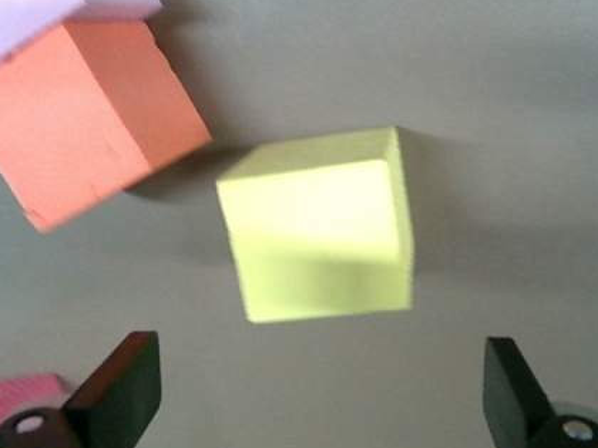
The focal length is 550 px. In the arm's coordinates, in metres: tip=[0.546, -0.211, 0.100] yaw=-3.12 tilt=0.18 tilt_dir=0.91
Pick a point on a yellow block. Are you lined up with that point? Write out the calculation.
Yellow block: at (321, 225)
Where the gripper would land: (343, 293)
Error right in the picture ≈ -0.007 m
Error up in the picture ≈ 0.027 m
Picture right, in the arm's axes = (cos(yaw), sin(yaw)) = (cos(-3.12), sin(-3.12)) = (-1.000, -0.022)
Picture up, in the arm's axes = (-sin(yaw), cos(yaw)) = (0.022, -1.000)
Move = error right × picture right + error up × picture up = -0.007 × (-1.000, -0.022) + 0.027 × (0.022, -1.000) = (0.008, -0.027) m
New position = tip + move = (0.546, -0.211) + (0.008, -0.027) = (0.554, -0.238) m
Distance to move = √(0.008² + (-0.027)²) = 0.028 m
Lined up (within 0.02 m)? 0.028 ≥ 0.02, so no
